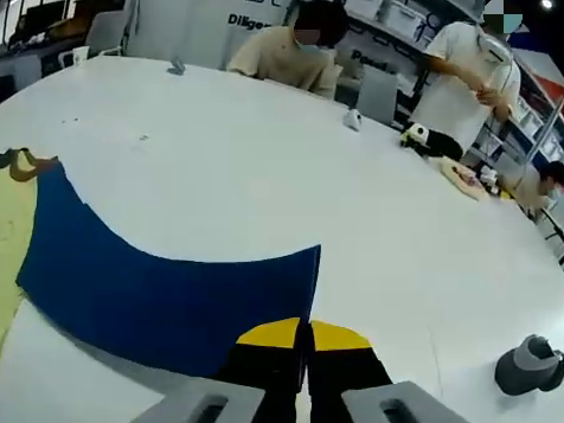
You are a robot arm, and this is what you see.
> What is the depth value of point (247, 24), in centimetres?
197.2
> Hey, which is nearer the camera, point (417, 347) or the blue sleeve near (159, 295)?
blue sleeve near (159, 295)
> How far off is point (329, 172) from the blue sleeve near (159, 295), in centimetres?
38.1
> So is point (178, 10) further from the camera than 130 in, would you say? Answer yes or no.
no
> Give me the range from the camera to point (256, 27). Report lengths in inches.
78.5
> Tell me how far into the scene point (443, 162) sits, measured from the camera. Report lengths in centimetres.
74.8
